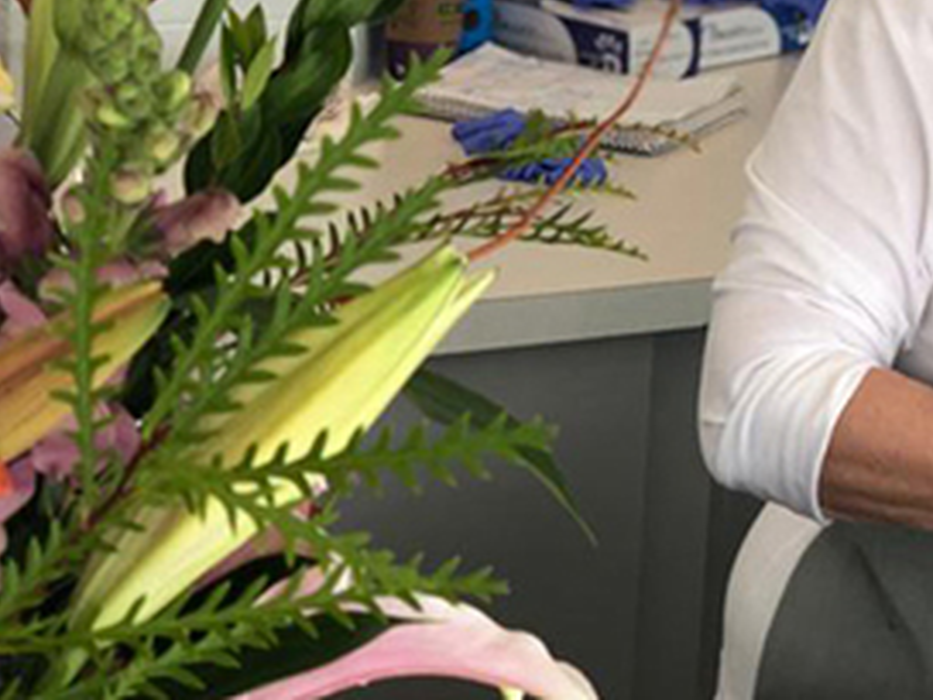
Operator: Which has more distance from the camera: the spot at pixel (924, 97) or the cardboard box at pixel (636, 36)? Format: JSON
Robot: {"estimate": "cardboard box at pixel (636, 36)"}
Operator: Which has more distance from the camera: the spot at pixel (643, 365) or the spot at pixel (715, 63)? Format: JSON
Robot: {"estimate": "spot at pixel (715, 63)"}
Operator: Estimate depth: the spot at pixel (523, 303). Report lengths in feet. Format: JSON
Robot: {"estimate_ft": 9.1}
